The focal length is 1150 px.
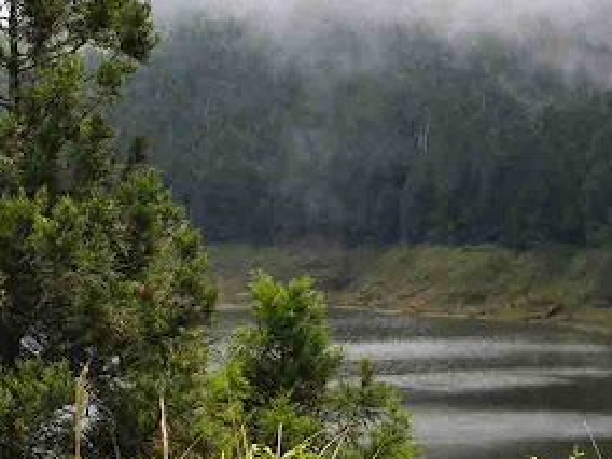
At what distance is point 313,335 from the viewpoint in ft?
64.6

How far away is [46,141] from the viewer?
13684 mm

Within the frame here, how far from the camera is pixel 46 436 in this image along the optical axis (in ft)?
41.5

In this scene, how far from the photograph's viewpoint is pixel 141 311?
1359 centimetres

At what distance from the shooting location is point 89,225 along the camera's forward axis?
1337 centimetres

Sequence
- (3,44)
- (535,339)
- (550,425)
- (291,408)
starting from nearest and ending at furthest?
(3,44), (291,408), (550,425), (535,339)

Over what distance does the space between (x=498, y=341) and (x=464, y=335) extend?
472 centimetres

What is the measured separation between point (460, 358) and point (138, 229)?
50.9m

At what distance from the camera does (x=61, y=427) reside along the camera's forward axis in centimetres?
1275

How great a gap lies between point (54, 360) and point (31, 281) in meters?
1.05

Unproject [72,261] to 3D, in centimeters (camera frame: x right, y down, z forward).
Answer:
(-259, 36, 1282)

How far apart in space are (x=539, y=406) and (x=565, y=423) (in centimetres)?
469

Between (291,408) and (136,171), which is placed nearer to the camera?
(136,171)

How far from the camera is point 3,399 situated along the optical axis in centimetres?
1190

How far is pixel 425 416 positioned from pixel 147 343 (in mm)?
31417

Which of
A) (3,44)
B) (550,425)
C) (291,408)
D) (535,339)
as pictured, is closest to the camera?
(3,44)

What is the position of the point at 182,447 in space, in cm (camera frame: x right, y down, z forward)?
(-143, 251, 1328)

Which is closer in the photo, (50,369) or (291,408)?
(50,369)

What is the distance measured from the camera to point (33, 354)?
13.2 m

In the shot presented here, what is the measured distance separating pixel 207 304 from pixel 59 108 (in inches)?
119

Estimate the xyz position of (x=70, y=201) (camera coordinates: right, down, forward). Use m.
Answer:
(-2.59, -0.31, 12.68)

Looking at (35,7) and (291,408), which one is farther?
(291,408)
